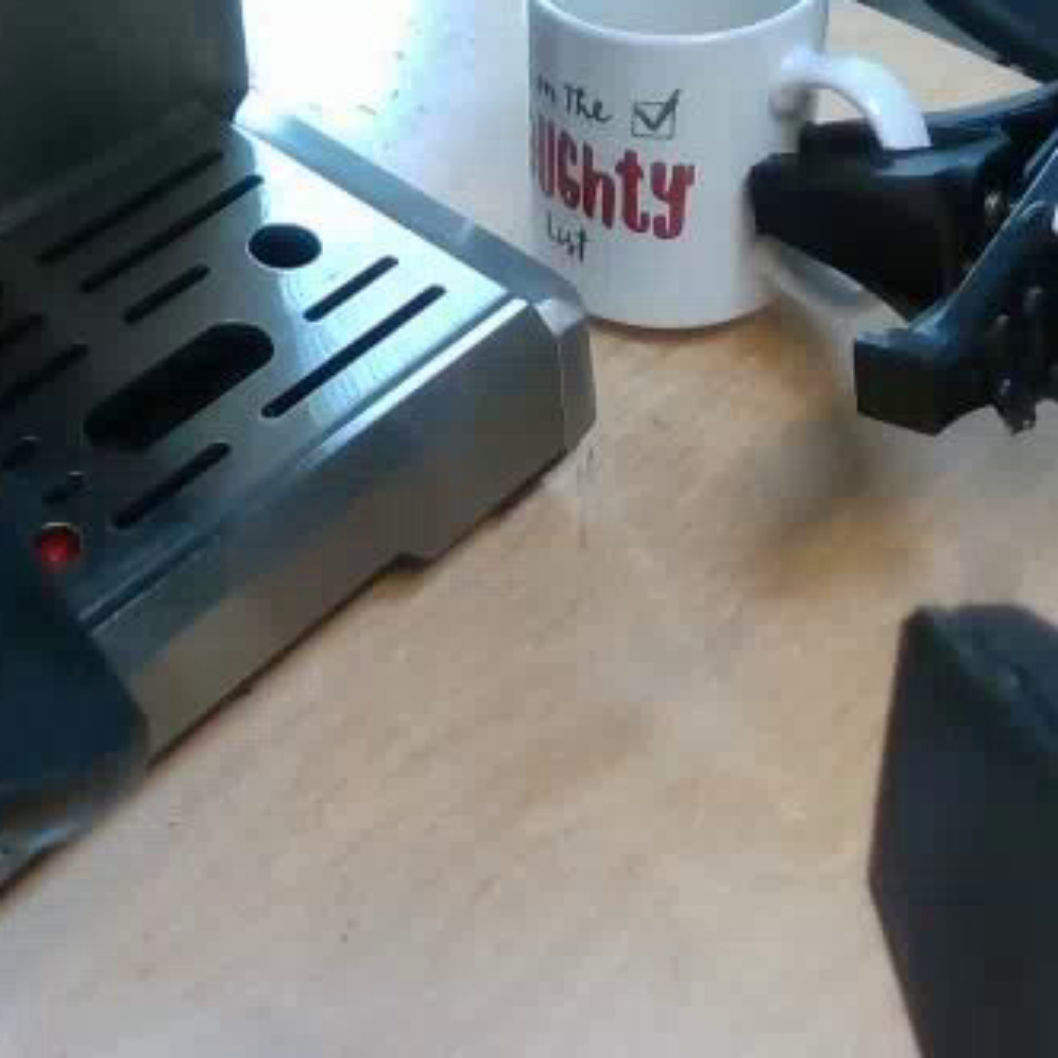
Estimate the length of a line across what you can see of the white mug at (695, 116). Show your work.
Actual span ≈ 10.6 cm
Edges: (530, 116), (919, 116)
Span in pixels = 919 - 530 = 389 px
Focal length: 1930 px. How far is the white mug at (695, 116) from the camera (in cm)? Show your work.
Depth = focal length · actual span / span in pixels = 1930 · 10.6 / 389 = 52.6 cm
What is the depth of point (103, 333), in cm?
46.4
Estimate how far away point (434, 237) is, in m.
0.501
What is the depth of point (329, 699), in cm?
45.8
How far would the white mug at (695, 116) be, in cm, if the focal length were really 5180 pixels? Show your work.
Depth = focal length · actual span / span in pixels = 5180 · 10.6 / 389 = 141.2 cm
